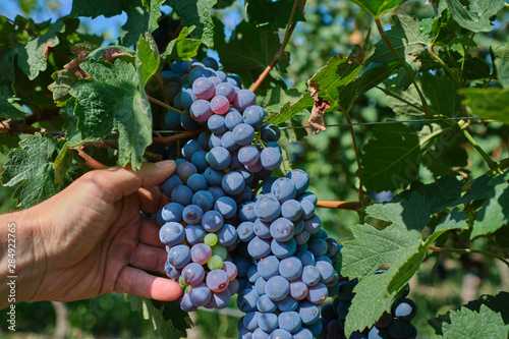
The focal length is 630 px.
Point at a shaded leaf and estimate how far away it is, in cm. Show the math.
Position in the image: (114, 108)
Edges: (92, 60), (140, 165)
Apparent size = sqrt((140 - 92)^2 + (165 - 60)^2) = 115 px
True size: about 8.0 cm
Distance = focal length * true size / apparent size = 630 * 8.0 / 115 = 43.8 cm
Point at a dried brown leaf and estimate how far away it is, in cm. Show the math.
Position in the image: (317, 109)
Edges: (315, 83), (320, 130)
Apparent size = sqrt((320 - 315)^2 + (130 - 83)^2) = 47 px
True size: about 3.6 cm
Distance = focal length * true size / apparent size = 630 * 3.6 / 47 = 48.3 cm
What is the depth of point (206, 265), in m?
0.45
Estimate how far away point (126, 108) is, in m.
0.44
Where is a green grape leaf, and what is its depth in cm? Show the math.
Position in the image: (366, 266)
Edges: (348, 336), (392, 224)
Apparent size = sqrt((392 - 348)^2 + (336 - 224)^2) = 120 px
True size: about 8.5 cm
Distance = focal length * true size / apparent size = 630 * 8.5 / 120 = 44.6 cm
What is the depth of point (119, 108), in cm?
43.7
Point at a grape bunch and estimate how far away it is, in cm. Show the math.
Position in the image: (239, 219)
Edges: (186, 62), (286, 337)
Apparent size = sqrt((286 - 186)^2 + (337 - 62)^2) = 293 px
True size: about 20.9 cm
Distance = focal length * true size / apparent size = 630 * 20.9 / 293 = 44.9 cm
